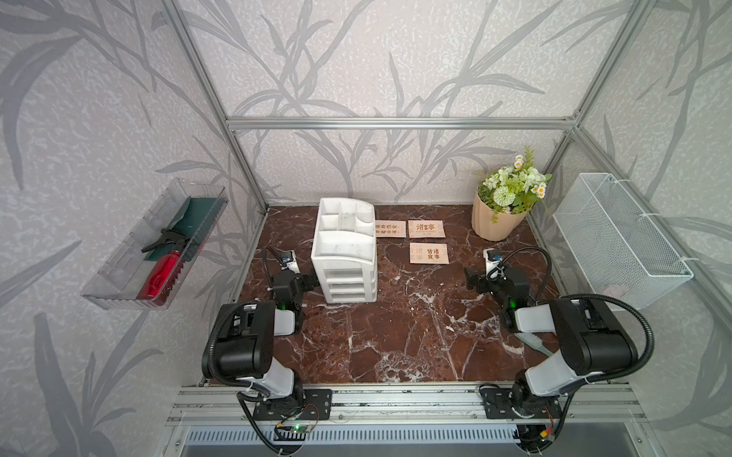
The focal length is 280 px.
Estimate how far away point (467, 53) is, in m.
0.823
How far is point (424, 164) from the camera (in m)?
1.128
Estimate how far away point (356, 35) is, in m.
0.787
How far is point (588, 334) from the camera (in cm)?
47.8
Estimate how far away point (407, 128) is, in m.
1.009
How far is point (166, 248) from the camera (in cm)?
65.9
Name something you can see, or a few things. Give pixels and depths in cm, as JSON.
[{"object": "beige flower pot", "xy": [483, 226], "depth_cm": 103.9}, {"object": "green cloth", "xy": [194, 221], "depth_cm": 74.4}, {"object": "aluminium front rail", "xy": [444, 405], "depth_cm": 76.3}, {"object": "white green artificial flowers", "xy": [514, 189], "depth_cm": 84.2}, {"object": "red brush", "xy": [161, 281], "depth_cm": 59.1}, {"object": "black clamp tool", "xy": [180, 240], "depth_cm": 66.7}]
